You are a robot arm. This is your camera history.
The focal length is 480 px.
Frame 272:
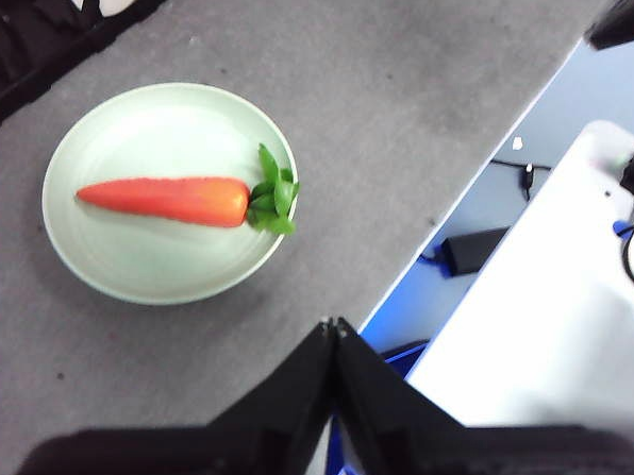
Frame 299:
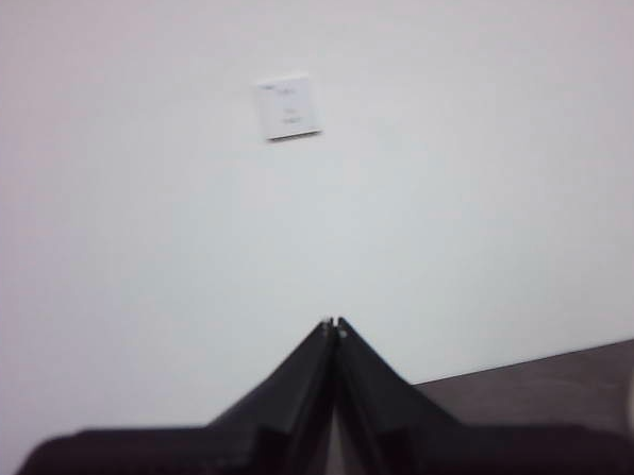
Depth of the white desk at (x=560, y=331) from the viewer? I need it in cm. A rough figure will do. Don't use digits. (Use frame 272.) thirty-nine centimetres
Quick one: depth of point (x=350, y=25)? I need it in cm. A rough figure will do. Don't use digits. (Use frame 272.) fifty-one centimetres
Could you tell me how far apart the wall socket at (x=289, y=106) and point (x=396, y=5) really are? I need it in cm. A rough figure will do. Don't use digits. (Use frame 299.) twenty-four centimetres
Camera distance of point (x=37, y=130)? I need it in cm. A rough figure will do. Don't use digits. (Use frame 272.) forty-four centimetres
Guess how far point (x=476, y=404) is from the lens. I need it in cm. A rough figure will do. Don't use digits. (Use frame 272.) thirty-seven centimetres
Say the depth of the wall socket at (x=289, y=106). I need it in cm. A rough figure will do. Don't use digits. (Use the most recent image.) seventy-eight centimetres
